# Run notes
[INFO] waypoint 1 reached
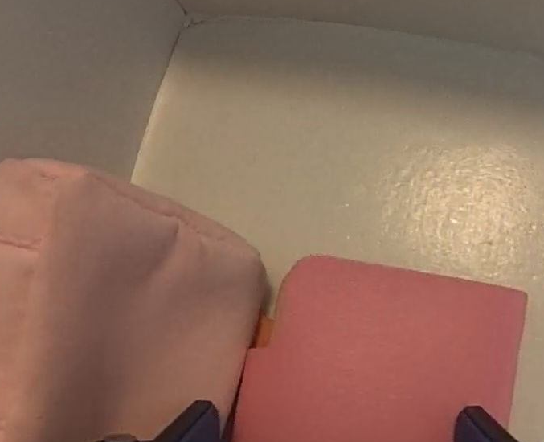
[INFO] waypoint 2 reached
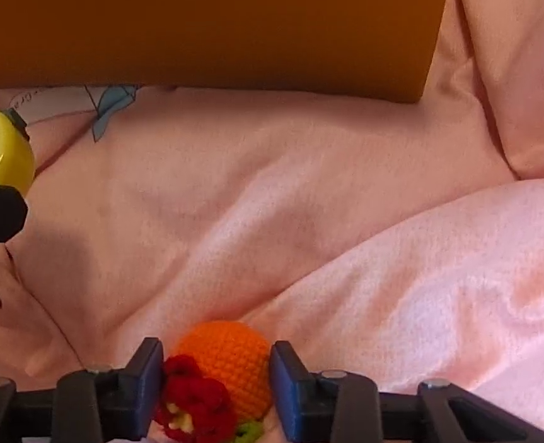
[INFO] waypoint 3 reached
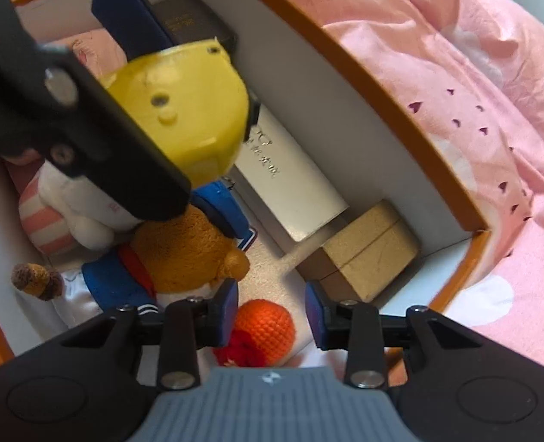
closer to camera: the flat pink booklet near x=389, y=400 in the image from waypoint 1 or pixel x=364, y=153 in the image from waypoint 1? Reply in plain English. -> The flat pink booklet near x=389, y=400 in the image from waypoint 1, I think.
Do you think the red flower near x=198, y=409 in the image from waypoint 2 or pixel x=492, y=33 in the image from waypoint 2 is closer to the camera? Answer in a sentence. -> The red flower near x=198, y=409 in the image from waypoint 2 is nearer the lens.
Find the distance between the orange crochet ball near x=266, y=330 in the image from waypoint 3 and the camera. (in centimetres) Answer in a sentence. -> I'd estimate 16.4 cm.
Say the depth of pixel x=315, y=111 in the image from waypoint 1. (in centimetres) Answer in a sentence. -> That's 18.9 cm.
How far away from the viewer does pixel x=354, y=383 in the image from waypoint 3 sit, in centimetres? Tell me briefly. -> Around 5.8 cm.
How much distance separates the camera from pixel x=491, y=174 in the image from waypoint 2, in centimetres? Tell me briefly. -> Roughly 20.2 cm from the viewpoint.
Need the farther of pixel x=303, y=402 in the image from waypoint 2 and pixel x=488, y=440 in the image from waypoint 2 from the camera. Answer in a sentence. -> I'd go with pixel x=303, y=402 in the image from waypoint 2.
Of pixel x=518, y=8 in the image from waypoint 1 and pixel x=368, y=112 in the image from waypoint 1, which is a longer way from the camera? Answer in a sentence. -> Pixel x=368, y=112 in the image from waypoint 1 lies farther out.
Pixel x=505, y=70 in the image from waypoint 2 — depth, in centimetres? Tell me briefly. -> Roughly 21.9 cm.
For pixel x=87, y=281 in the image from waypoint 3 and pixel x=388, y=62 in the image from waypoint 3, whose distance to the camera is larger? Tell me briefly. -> pixel x=388, y=62 in the image from waypoint 3
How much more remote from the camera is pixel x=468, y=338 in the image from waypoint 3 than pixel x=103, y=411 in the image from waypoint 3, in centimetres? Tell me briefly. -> Roughly 2.4 cm farther from the camera.
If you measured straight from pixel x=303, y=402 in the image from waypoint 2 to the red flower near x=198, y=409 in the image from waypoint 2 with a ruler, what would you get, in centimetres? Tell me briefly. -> 3.7 cm
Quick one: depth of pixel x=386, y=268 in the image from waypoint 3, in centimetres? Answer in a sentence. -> Its depth is about 19.2 cm.
